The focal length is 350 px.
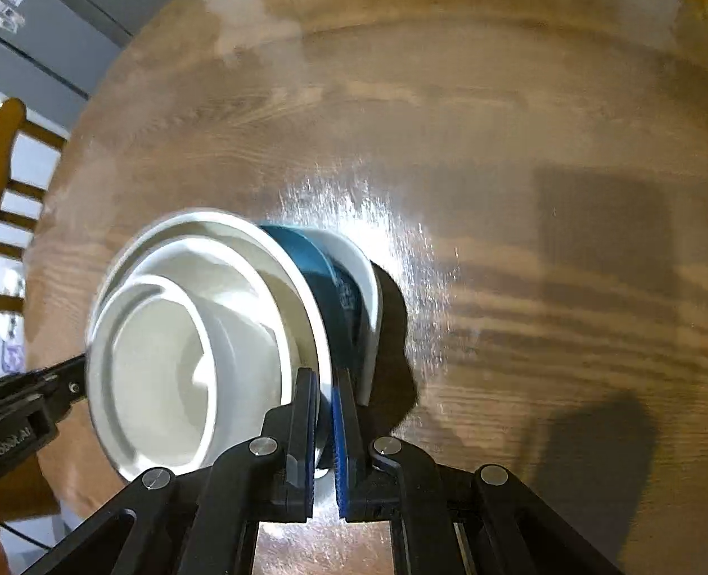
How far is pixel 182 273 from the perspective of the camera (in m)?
0.138

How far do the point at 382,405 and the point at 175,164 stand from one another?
9.59 inches

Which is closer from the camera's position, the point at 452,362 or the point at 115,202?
the point at 452,362

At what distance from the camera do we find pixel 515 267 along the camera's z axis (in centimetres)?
16.0

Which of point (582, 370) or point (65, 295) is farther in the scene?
point (65, 295)

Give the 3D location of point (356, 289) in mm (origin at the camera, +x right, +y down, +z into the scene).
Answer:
(1, 1, 166)

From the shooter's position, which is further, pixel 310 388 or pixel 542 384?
pixel 542 384

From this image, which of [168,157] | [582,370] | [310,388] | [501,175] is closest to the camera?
[310,388]

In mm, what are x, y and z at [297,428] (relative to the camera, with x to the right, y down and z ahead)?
(-14, 36, 83)

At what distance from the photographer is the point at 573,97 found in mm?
165

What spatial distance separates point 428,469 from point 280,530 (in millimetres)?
149

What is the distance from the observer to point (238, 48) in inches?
10.44

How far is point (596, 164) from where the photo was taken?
15.5 centimetres

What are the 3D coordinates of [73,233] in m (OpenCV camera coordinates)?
(-0.307, -0.061, 0.287)

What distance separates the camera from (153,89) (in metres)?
0.299

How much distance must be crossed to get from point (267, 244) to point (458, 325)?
9.7 centimetres

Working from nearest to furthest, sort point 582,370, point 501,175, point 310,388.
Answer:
1. point 310,388
2. point 582,370
3. point 501,175

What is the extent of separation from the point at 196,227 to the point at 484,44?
0.227 meters

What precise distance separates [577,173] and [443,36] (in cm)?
14.0

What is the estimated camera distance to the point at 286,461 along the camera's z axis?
7.3cm

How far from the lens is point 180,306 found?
0.131 meters

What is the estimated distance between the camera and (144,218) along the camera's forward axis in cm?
24.6

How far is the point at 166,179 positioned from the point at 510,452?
30.6 centimetres
